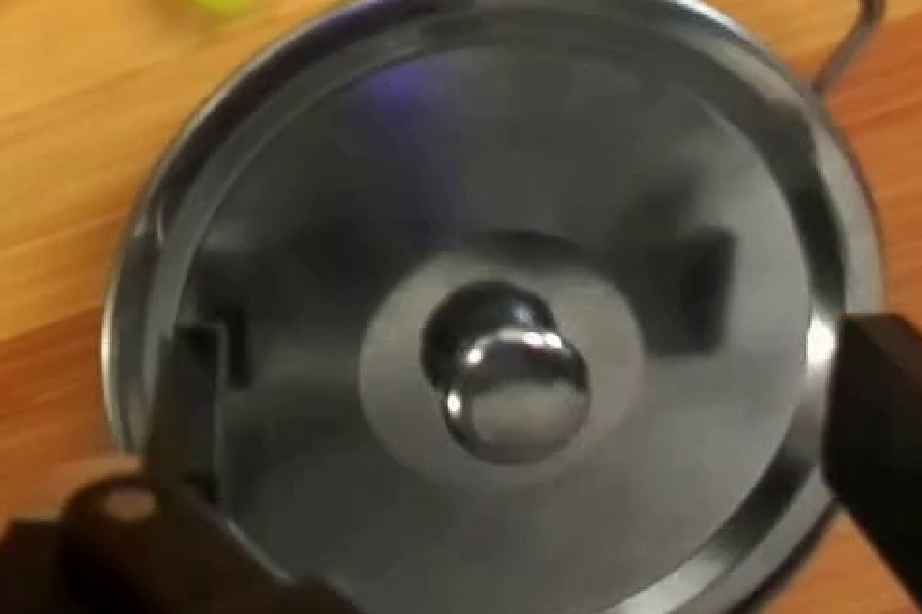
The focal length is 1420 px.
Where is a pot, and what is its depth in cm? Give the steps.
Pixel: (507, 232)
Edge pixels: (115, 274), (882, 279)
Apparent size = sqrt((882 - 115)^2 + (279 - 274)^2) = 767 px
Actual size ≈ 9.4 cm
Depth = focal length * actual size / apparent size = 1420 * 9.4 / 767 = 17.4 cm
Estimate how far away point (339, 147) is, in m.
0.171
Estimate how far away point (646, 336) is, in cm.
17.5
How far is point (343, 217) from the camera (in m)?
0.174
